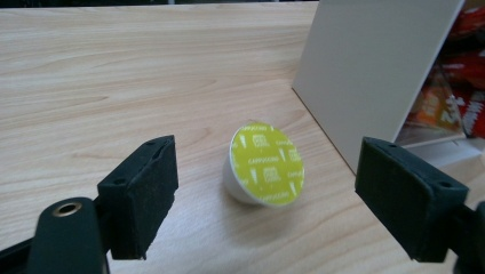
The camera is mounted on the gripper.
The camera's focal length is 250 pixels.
**How far is the coffee capsule from where the picture was taken, in m?**
About 0.150 m.

**Is the coffee capsule small enough across to fit a 0.03 m opening? (yes/no)**
no

